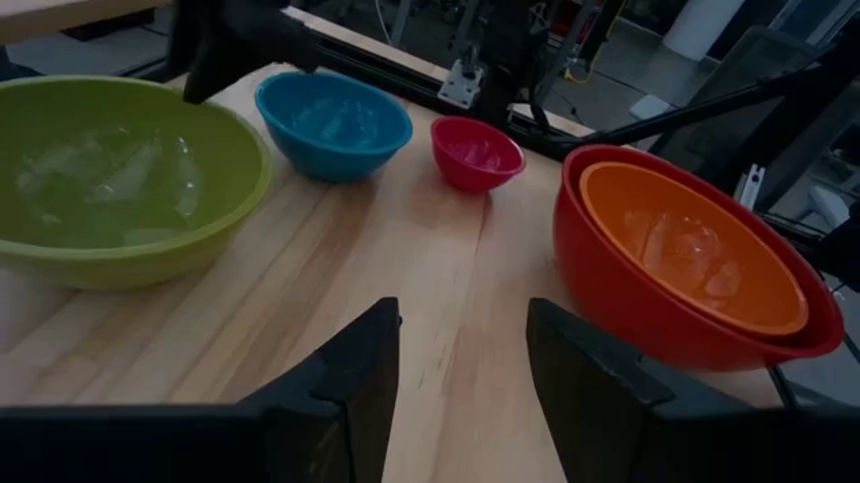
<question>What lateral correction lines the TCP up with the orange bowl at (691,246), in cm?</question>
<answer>25.4 to the right</answer>
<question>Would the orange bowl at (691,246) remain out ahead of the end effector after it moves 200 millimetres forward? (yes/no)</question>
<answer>yes</answer>
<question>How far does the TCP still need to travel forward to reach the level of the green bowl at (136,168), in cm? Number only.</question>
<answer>24.3</answer>
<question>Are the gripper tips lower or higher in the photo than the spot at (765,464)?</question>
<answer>higher</answer>
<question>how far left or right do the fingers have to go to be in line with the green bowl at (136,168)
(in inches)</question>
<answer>9.7 to the left</answer>
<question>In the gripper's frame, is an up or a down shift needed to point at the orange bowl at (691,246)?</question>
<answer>down</answer>
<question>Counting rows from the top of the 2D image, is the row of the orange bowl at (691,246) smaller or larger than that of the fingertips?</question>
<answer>smaller</answer>
